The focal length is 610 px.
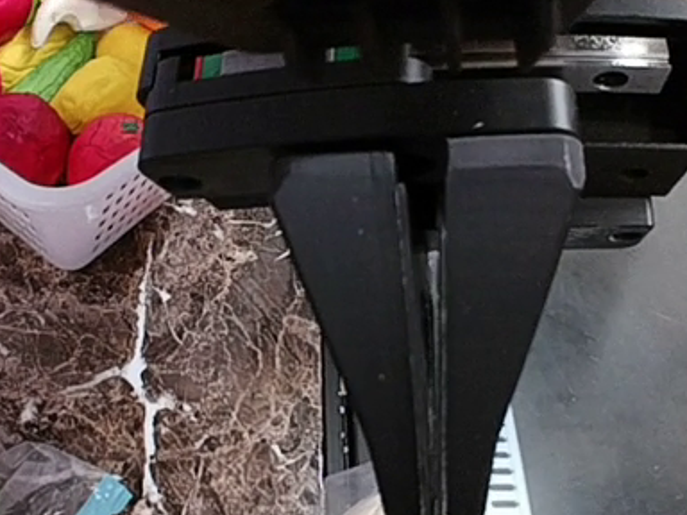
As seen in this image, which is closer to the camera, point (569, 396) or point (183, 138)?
point (183, 138)

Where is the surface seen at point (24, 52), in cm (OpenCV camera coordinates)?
(-25.5, -16.5, 42.8)

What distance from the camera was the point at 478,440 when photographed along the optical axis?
3.50 inches

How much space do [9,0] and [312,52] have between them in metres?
0.417

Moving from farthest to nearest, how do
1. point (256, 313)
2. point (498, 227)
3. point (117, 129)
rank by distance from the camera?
point (256, 313), point (117, 129), point (498, 227)

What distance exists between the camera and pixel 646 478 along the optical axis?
37.2 centimetres

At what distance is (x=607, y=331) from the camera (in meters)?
0.461

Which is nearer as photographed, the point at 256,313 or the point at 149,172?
the point at 149,172

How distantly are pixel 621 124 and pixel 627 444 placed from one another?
359mm

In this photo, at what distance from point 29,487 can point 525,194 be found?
24.7cm

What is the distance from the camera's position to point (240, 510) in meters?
0.298

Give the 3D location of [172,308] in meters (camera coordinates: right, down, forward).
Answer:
(-0.106, 0.030, 0.371)

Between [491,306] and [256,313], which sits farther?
[256,313]

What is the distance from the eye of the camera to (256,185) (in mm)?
105

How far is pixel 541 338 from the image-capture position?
43.3 cm

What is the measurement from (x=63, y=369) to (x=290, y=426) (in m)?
0.136

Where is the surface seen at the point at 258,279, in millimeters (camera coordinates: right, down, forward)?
(-56, 14, 403)

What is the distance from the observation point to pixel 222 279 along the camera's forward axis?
0.395 metres

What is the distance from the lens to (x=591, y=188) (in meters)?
0.120

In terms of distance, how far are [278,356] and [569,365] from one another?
21.3cm

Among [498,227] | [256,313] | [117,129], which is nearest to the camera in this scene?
[498,227]

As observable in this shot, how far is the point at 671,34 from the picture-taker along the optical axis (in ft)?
0.286
